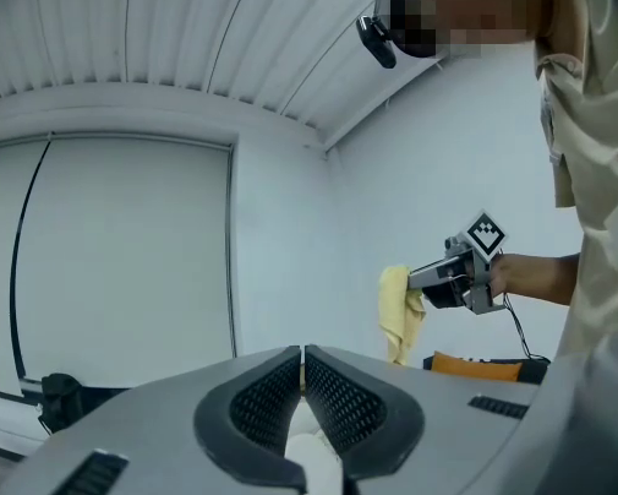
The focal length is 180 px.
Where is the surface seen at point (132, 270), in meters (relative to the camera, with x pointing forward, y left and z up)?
(0.950, 1.190, -0.147)

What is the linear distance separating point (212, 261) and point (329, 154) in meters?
1.689

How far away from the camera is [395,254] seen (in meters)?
1.434

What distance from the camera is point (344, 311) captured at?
1.602 m

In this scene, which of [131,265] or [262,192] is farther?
[262,192]

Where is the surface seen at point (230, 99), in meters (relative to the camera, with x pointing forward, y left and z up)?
(1.404, 0.726, 1.408)

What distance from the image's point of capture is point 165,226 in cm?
114.6

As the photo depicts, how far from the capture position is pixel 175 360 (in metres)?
0.951

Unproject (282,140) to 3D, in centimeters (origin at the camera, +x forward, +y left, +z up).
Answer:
(174.3, 26.9, 110.5)

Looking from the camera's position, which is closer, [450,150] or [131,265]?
[131,265]

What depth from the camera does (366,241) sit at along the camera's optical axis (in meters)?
1.659

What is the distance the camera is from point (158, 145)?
121.6 cm

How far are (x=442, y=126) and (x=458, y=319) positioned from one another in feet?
4.618

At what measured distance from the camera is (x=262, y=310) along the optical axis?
122.0 cm

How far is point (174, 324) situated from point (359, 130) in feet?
7.816

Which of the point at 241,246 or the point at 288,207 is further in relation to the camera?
the point at 288,207

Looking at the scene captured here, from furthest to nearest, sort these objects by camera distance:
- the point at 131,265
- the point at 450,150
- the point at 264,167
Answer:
the point at 264,167 > the point at 450,150 > the point at 131,265

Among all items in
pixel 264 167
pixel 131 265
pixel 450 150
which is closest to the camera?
pixel 131 265

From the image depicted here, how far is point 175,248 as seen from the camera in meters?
1.153

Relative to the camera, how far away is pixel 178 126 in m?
1.224

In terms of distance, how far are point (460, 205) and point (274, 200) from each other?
1.406 meters

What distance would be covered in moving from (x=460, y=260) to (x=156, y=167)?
6.178 feet

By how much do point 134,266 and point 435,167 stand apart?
227.5 cm
